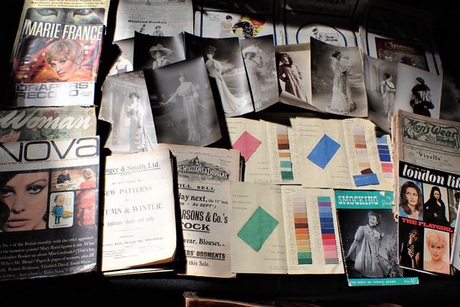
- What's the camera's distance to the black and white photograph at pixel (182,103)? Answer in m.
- 1.755 metres
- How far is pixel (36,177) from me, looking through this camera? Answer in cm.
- 162.5 centimetres
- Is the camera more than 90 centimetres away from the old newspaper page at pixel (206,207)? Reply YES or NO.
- YES
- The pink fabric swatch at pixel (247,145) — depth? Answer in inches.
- 69.5 inches
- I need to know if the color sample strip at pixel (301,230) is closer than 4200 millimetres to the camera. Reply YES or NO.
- YES
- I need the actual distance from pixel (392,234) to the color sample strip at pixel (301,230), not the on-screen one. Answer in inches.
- 9.2 inches
